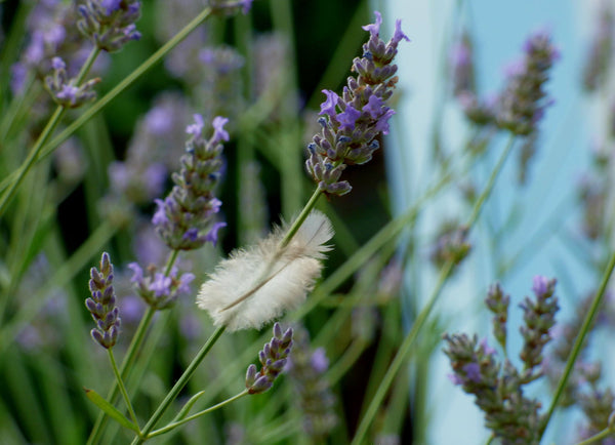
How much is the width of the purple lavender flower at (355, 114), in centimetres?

1.6

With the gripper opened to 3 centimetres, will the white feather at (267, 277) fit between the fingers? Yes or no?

Yes

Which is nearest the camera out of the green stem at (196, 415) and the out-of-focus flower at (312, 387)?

green stem

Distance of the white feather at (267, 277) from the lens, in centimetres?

28.9

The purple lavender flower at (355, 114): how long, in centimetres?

4.2

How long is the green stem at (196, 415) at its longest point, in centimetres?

2.6

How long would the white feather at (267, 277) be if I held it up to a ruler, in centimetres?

3.5

